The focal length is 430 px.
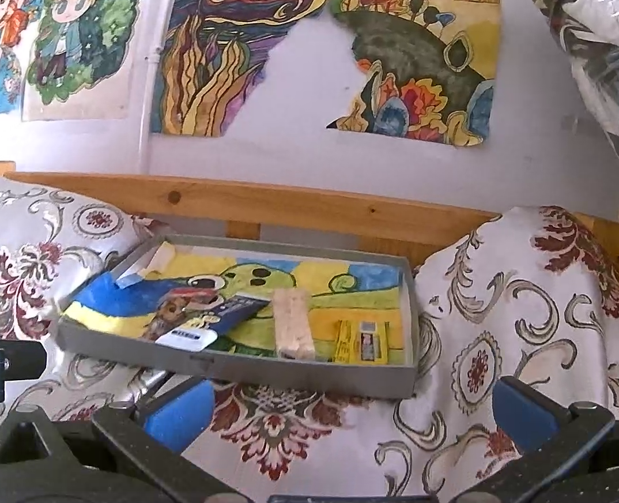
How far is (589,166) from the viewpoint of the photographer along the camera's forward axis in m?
0.579

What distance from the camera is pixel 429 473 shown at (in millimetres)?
291

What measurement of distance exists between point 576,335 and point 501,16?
1.713ft

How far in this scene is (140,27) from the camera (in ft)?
2.057

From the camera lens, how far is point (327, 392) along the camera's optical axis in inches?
13.99

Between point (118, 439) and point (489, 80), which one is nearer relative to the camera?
point (118, 439)

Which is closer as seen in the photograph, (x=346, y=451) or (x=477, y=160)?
(x=346, y=451)

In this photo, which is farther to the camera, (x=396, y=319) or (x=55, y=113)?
(x=55, y=113)

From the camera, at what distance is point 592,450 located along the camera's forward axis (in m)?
0.062

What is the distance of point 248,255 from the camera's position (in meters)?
0.598

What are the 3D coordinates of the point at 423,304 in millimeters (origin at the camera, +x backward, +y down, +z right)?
(-440, 55, 119)

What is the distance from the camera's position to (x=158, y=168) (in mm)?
677

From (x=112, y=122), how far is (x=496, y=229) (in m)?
0.627

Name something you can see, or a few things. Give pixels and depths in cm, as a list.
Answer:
- red-brown snack packet (173,308): 44.3 cm
- dark blue sachet (213,325): 39.4 cm
- pale wafer bar (294,325): 40.3 cm
- grey tray (245,367): 35.7 cm
- yellow packet (363,340): 41.1 cm

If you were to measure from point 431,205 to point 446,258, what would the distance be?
0.110m

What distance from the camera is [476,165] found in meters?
0.612

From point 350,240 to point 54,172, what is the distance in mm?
569

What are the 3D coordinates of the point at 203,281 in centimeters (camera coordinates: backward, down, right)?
(-54.7, 3.8, -13.8)
